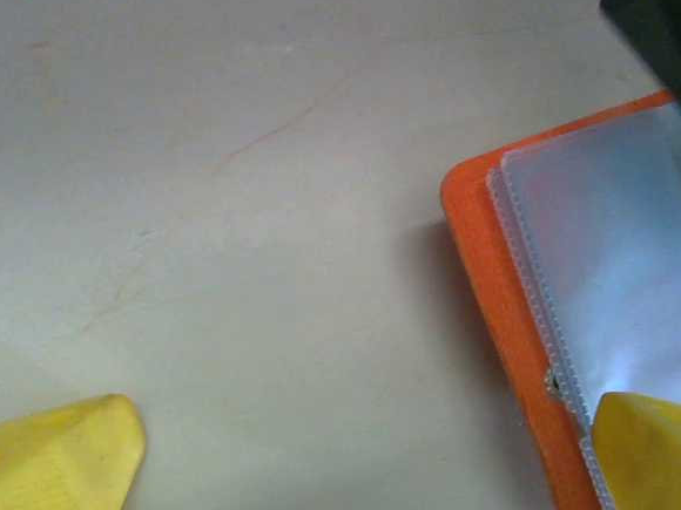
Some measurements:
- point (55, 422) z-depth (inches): 3.2
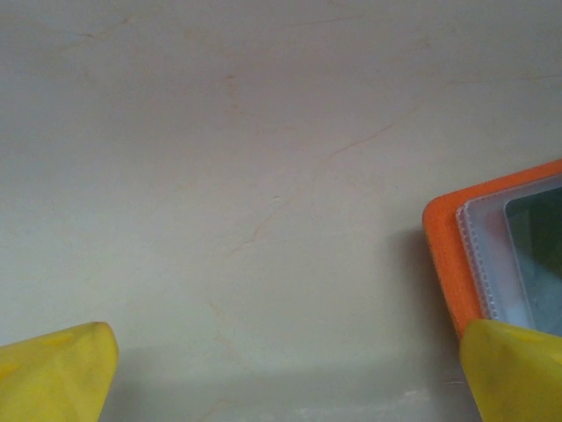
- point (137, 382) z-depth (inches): 4.5
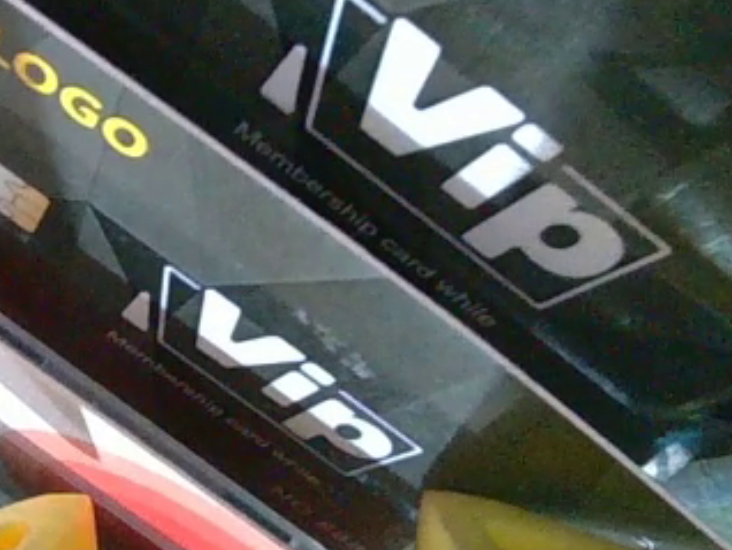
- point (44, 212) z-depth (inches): 3.1
